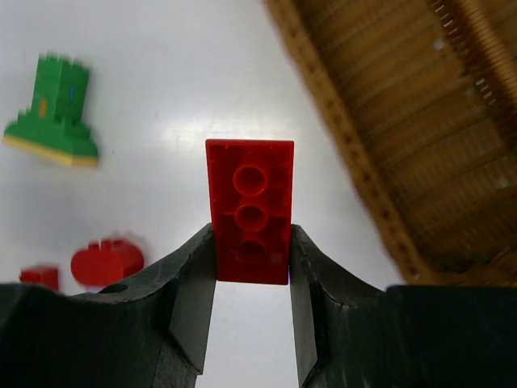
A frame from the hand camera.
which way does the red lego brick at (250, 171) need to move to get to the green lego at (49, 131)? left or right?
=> left
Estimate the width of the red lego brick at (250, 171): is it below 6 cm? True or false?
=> true
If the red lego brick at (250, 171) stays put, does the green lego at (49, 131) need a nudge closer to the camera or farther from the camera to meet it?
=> closer
